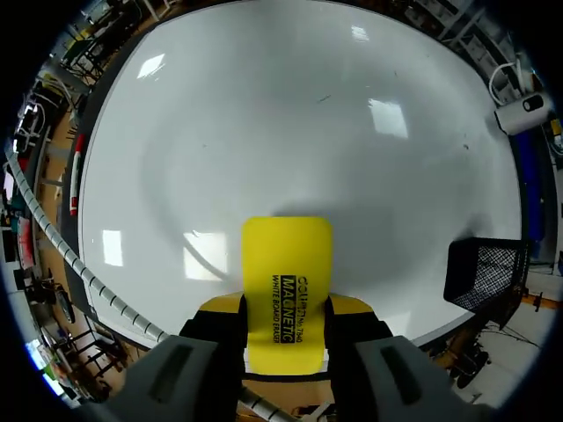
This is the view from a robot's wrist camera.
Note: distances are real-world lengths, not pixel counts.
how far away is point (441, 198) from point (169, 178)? approximately 10.9 in
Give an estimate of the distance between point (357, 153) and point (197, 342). approximately 6.7 in
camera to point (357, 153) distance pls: approximately 5.9 in
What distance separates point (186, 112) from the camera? approximately 5.9 in
